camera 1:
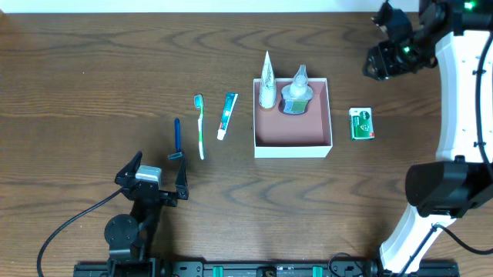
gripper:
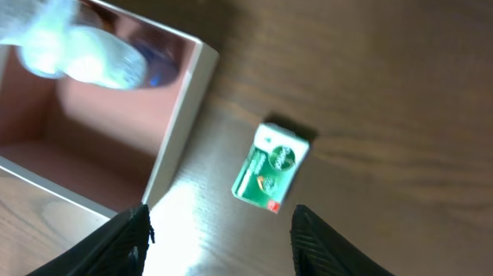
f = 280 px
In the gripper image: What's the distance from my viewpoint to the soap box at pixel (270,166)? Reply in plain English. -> 11.9 inches, roughly.
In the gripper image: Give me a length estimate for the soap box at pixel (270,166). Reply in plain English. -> I'd say 3.6 inches.
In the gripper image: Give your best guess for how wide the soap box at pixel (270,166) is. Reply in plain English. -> Maybe 2.1 inches.
